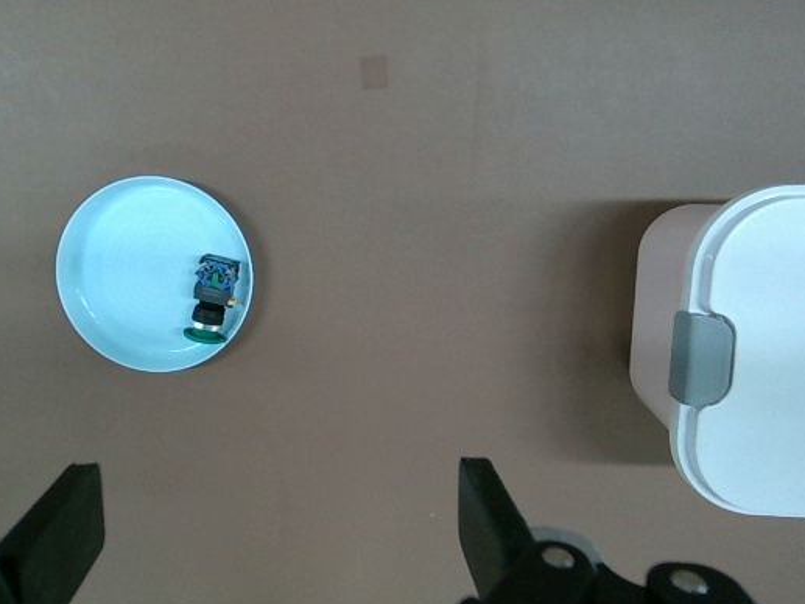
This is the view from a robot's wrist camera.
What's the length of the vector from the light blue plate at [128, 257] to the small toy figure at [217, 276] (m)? 0.094 metres
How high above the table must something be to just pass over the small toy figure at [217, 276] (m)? 0.033 metres
